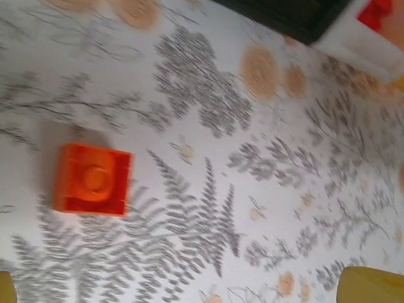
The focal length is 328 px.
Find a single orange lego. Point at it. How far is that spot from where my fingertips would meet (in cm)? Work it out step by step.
Where the fingertips would meet: at (176, 283), depth: about 9.4 cm
Single orange lego: at (93, 178), depth: about 15.4 cm
Forward = object depth - fingertip depth = 15.4 - 9.4 = 6.0 cm
Right of the fingertips: about -3.8 cm
Down from the fingertips: about -2.7 cm
Straight-line distance = sqrt(forward^2 + right^2 + down^2) = sqrt(6.0^2 + (-3.8)^2 + (-2.7)^2) = 7.6 cm
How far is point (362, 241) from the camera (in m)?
0.32
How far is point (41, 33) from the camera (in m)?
0.16
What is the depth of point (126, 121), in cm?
18.2
